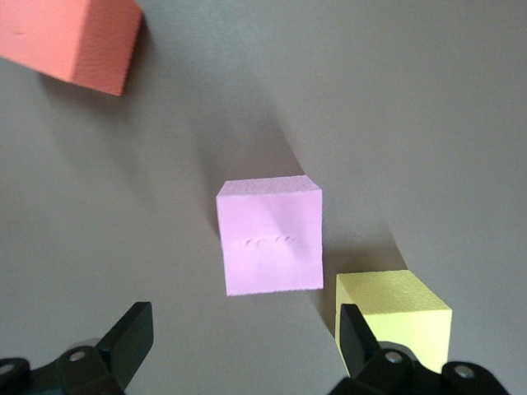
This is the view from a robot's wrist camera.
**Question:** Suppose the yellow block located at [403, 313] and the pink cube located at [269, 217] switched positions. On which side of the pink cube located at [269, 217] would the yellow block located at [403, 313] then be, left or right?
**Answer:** left

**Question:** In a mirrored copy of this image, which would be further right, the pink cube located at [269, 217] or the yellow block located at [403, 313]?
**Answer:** the pink cube

